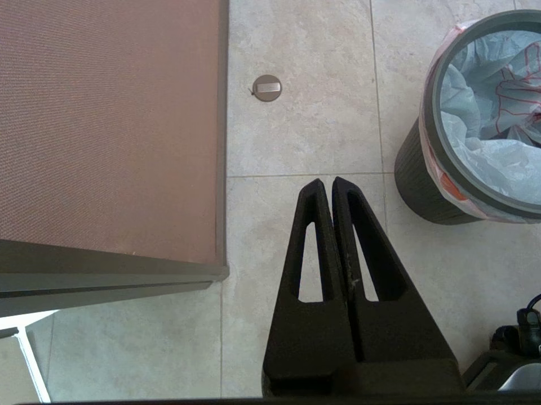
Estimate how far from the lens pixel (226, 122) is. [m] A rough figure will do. 0.72 meters
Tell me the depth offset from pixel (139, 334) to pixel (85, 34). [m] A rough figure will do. -0.39 meters
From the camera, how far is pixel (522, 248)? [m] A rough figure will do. 0.63 meters
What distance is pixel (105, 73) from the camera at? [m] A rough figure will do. 0.30 meters
